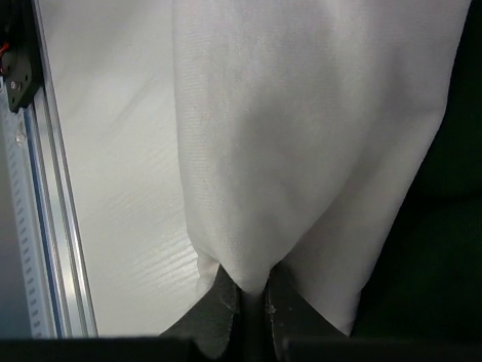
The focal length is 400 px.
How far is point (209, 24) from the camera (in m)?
0.12
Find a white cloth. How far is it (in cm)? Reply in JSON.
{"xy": [314, 70], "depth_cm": 11.6}
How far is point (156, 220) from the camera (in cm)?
26.3
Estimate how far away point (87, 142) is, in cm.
33.0
